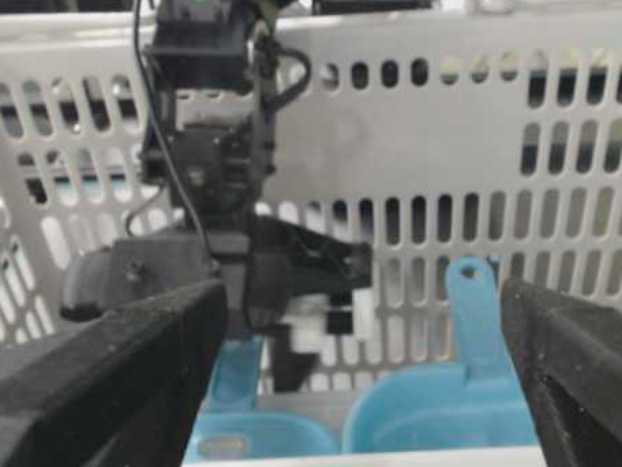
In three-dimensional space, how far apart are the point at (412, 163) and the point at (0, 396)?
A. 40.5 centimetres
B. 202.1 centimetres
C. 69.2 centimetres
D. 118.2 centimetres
A
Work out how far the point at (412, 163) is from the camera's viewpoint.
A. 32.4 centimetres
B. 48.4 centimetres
B
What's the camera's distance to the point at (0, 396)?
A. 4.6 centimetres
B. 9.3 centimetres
B
